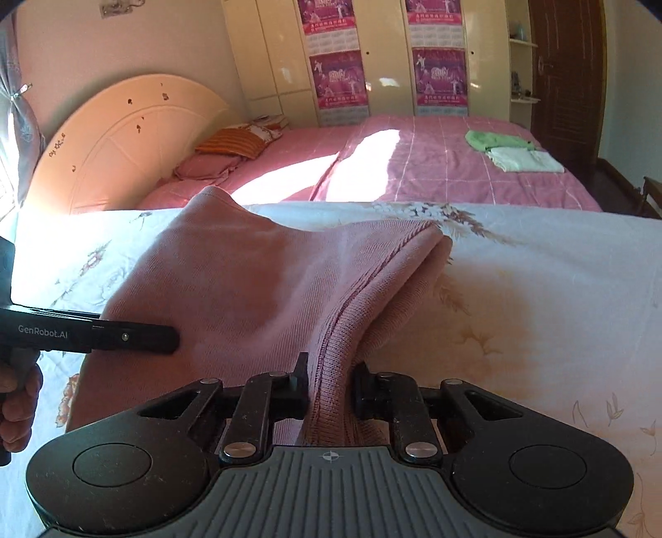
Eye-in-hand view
As seen in the photo, which lies farther from the camera: pixel <85, 138> or pixel <173, 210>?
pixel <85, 138>
distance camera pixel <255, 269>
(in centimeters)
19.5
Depth estimate for pixel <416, 242>, please. (in centimeters)
16.1
So how far away from us is pixel <130, 154> in this picture? (in centimeters)
117.5
Length of the straight line joining pixel <173, 210> and pixel <85, 138>? (in centimeters)
104.1
Please report the distance between the lens and pixel <435, 61>. (in centimeters)
164.6
the depth at pixel <332, 142>? (in centimeters)
148.9
